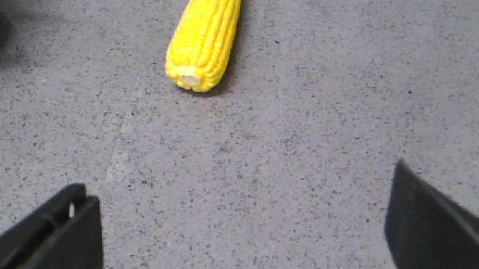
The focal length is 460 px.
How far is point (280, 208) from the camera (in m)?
0.316
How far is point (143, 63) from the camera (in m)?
0.414
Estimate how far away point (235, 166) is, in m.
0.339
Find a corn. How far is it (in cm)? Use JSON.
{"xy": [196, 58], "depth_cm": 36.0}
